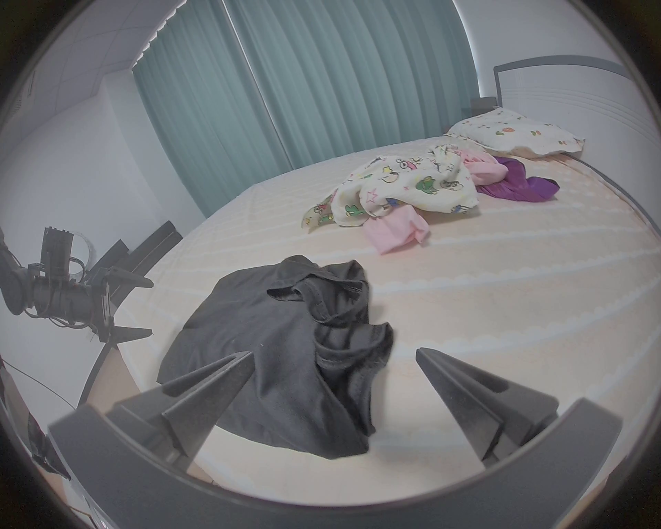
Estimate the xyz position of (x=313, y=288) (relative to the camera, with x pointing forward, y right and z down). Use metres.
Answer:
(0.174, -0.016, 0.023)

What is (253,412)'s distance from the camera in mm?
128

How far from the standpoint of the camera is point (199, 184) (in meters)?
1.853

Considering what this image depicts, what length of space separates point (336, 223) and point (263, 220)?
0.961ft

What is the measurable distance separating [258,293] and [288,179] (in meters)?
0.970

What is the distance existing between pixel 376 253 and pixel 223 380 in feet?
0.790

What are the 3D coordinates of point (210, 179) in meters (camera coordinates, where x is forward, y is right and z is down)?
(1.787, -1.441, -1.029)

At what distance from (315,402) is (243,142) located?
203.2 cm

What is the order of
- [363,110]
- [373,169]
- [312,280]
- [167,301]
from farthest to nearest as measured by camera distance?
[363,110] > [167,301] > [373,169] > [312,280]

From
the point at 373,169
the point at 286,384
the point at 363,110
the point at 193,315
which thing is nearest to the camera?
the point at 286,384

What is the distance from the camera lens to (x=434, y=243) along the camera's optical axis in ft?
0.774

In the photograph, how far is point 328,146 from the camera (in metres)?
1.363

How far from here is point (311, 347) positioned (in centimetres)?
15.7

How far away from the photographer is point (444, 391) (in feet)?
0.204

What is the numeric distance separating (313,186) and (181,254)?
0.648 metres

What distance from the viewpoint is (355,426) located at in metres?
0.105

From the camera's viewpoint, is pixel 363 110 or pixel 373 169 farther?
pixel 363 110

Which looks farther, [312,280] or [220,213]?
[220,213]

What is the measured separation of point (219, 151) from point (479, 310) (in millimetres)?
2293

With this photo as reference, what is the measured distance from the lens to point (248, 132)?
135.5cm

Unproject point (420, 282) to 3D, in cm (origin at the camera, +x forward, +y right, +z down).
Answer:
(19.9, 10.9, 2.1)

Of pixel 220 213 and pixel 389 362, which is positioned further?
pixel 220 213

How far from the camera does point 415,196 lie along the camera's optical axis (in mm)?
236
